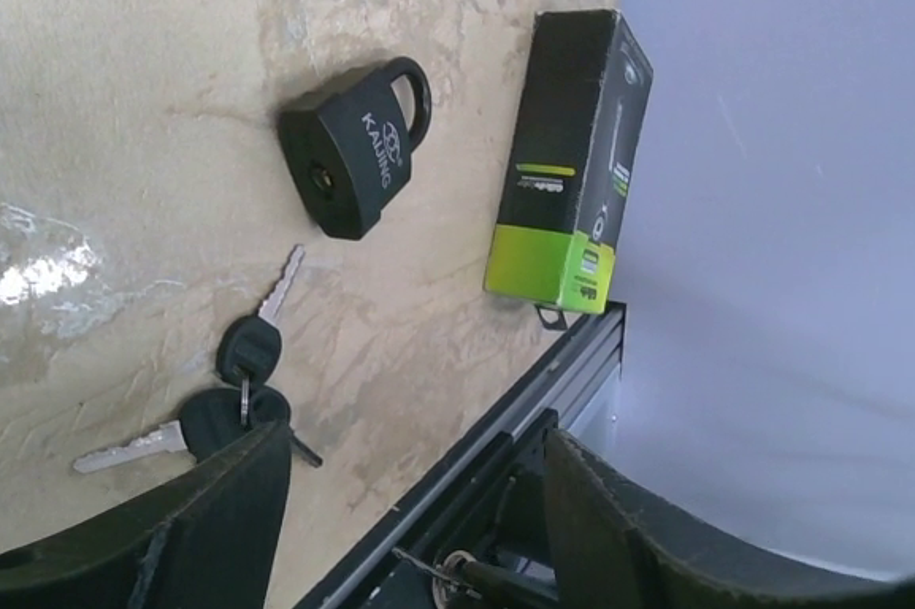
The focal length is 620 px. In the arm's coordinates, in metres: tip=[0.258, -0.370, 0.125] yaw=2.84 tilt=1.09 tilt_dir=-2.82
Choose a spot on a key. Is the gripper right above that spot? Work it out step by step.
Key: at (249, 351)
Spot straight below the gripper: (135, 348)
Offset right in the image ≈ 0.042 m
Offset up in the image ≈ -0.012 m
Image right, in the arm's axes = (cos(yaw), sin(yaw)) = (cos(2.84), sin(2.84)) = (-0.955, 0.297)
Image up, in the arm's axes = (-sin(yaw), cos(yaw)) = (-0.297, -0.955)
Move = offset right × image right + offset up × image up = 0.042 × (-0.955, 0.297) + (-0.012) × (-0.297, -0.955) = (-0.037, 0.024) m
Target = tip + move = (0.258, -0.370) + (-0.037, 0.024) = (0.221, -0.346) m
Length of the move = √((-0.037)² + 0.024²) = 0.044 m
Lined up (within 0.02 m)? 0.044 ≥ 0.02, so no
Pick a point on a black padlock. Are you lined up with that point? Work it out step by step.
Black padlock: at (348, 140)
Spot straight below the gripper: (135, 348)
Offset right in the image ≈ 0.076 m
Offset up in the image ≈ 0.068 m
Image right, in the arm's axes = (cos(yaw), sin(yaw)) = (cos(2.84), sin(2.84)) = (-0.955, 0.297)
Image up, in the arm's axes = (-sin(yaw), cos(yaw)) = (-0.297, -0.955)
Move = offset right × image right + offset up × image up = 0.076 × (-0.955, 0.297) + 0.068 × (-0.297, -0.955) = (-0.093, -0.042) m
Target = tip + move = (0.258, -0.370) + (-0.093, -0.042) = (0.165, -0.412) m
Length of the move = √((-0.093)² + (-0.042)²) = 0.102 m
Lined up (within 0.02 m)? 0.102 ≥ 0.02, so no
